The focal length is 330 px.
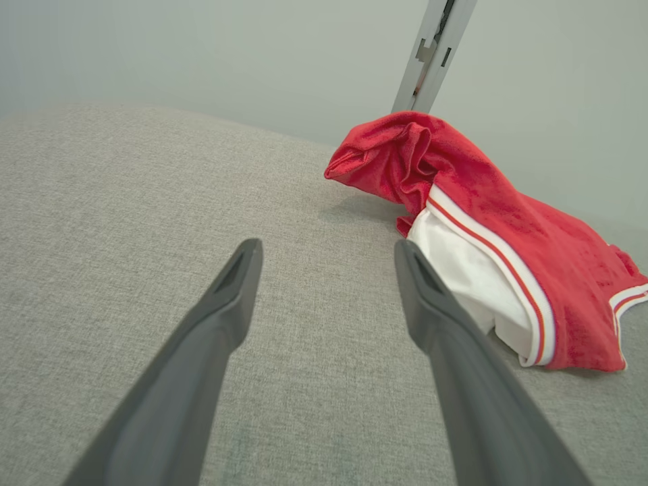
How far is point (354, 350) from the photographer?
7.84 inches

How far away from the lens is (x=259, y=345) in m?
0.187

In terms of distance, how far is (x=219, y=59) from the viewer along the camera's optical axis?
0.635m

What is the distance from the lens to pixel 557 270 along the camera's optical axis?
0.701 feet

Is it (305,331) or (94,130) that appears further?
(94,130)

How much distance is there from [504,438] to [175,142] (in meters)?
0.368

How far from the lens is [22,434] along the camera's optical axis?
0.444 feet

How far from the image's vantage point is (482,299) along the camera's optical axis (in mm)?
209

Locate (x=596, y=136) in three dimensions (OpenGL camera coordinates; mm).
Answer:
(606, 238, -709)

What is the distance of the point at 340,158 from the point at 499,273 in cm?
13.9

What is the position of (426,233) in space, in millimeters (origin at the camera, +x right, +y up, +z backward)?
(77, 7, -247)

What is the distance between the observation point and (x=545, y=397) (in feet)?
0.674

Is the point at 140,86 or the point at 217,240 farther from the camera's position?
the point at 140,86

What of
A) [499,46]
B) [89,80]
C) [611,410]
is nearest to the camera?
[611,410]

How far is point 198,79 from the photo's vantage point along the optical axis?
25.94 inches

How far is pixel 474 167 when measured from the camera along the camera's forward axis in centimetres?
24.0

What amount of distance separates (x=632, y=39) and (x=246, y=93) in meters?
0.763

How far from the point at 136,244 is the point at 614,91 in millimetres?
904

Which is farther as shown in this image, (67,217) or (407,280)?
(67,217)

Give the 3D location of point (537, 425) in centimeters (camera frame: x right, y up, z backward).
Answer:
(3.7, -3.2, -5.7)

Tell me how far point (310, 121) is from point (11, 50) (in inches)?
25.21

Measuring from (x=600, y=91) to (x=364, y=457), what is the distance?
2.785ft

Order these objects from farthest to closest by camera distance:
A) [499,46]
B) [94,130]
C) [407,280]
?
[499,46]
[94,130]
[407,280]
